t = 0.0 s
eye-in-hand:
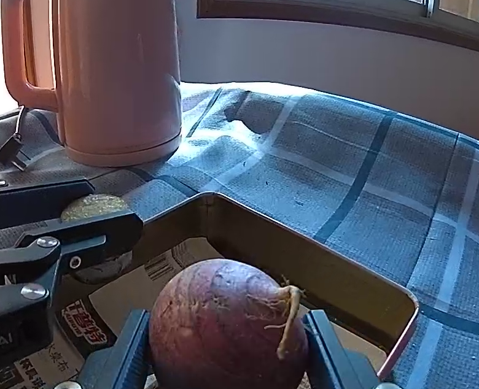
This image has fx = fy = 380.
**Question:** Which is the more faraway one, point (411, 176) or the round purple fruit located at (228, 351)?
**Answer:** Point (411, 176), I'd say.

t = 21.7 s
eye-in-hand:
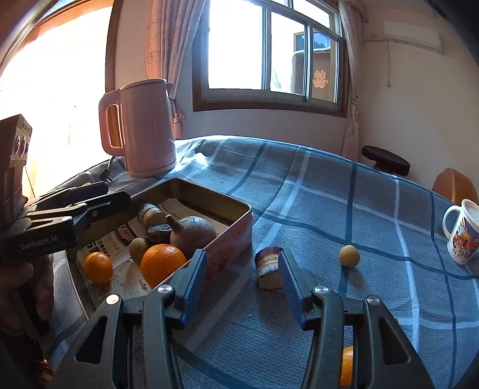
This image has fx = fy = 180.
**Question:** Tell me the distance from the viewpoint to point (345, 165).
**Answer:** 32.8 cm or so.

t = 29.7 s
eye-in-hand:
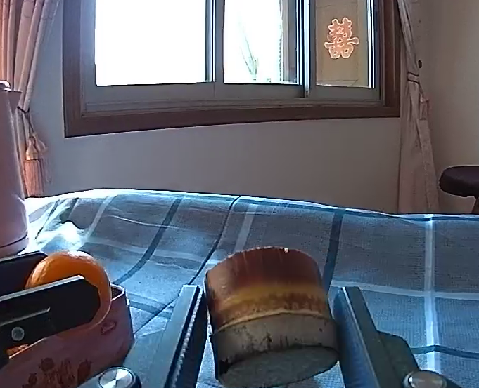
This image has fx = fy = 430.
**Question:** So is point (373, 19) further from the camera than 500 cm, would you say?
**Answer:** No.

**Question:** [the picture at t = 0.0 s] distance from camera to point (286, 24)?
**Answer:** Roughly 117.0 cm from the viewpoint.

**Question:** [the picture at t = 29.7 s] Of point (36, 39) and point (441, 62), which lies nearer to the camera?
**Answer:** Point (36, 39) is closer.

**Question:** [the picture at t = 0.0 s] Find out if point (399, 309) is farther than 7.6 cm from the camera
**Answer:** Yes.

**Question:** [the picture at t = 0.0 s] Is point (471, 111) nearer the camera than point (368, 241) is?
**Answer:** No.

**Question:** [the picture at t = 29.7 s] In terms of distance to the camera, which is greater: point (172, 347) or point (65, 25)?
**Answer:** Point (65, 25) is further.

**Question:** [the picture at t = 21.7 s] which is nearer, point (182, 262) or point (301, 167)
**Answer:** It's point (182, 262).

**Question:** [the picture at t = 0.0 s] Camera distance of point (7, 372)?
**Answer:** Roughly 15.2 cm from the viewpoint.

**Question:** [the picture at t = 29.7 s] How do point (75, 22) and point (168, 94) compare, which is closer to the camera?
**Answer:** That's point (75, 22).

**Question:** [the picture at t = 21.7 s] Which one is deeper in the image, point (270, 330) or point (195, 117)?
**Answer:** Point (195, 117) is farther.

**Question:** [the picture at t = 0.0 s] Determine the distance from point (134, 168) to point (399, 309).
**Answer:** It's about 28.0 cm.

